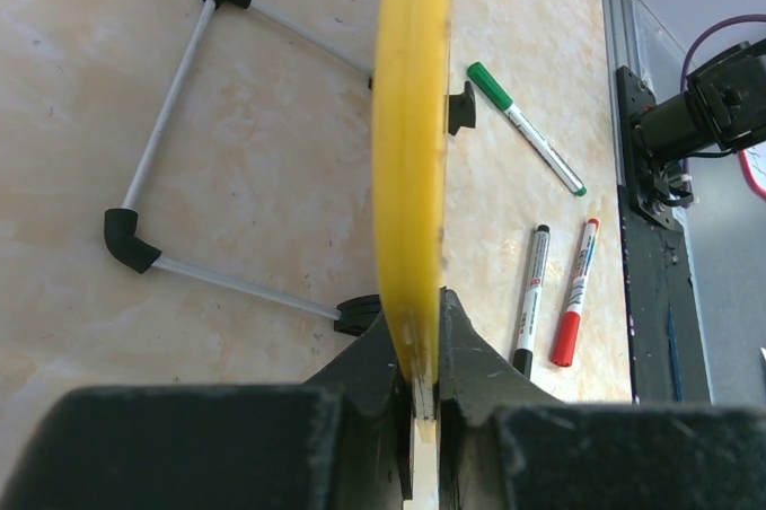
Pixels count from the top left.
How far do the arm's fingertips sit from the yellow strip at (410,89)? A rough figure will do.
9cm

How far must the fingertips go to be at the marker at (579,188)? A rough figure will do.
30cm

